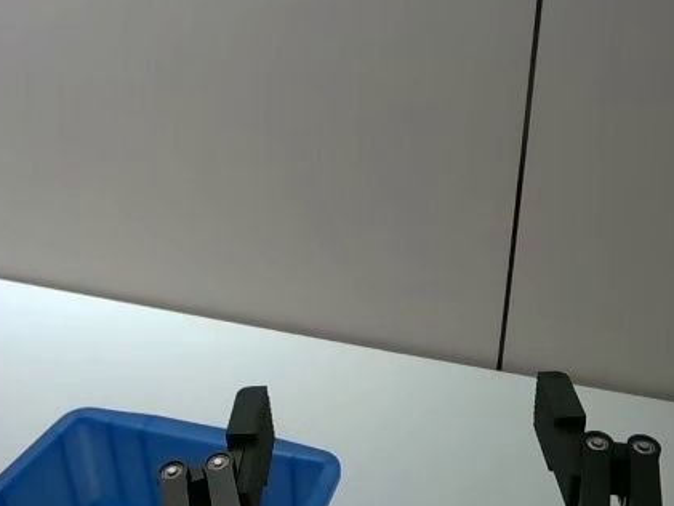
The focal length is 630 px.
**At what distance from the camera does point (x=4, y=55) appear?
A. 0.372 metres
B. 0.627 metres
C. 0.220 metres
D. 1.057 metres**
B

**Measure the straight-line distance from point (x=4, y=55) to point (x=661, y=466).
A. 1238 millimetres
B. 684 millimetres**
B

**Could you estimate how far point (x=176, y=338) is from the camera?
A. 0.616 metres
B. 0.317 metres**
A

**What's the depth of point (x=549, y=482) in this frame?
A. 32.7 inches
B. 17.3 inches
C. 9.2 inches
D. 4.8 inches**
B

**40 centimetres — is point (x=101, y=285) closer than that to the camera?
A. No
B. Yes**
A

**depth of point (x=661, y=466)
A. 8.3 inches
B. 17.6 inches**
B

